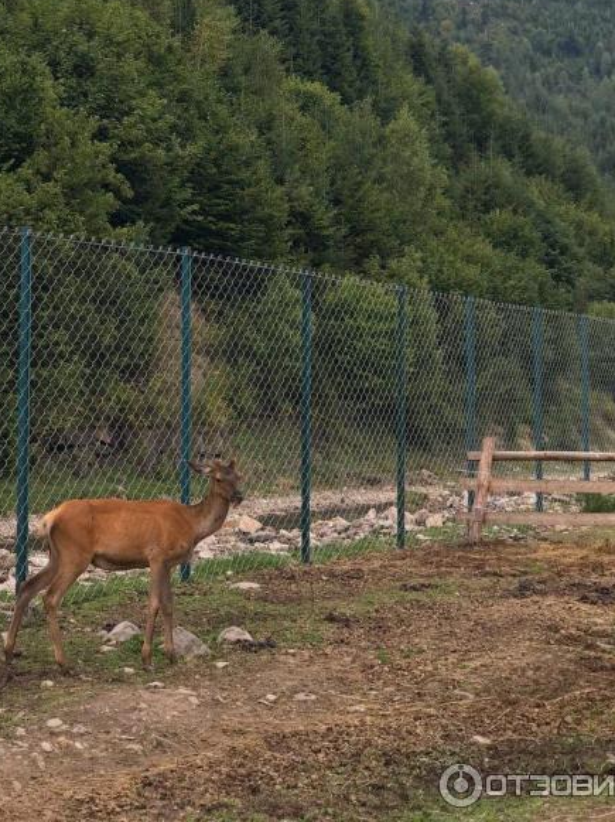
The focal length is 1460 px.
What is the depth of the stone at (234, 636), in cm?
956.2
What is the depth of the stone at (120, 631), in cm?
963.3
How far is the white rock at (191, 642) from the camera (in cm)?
917.2
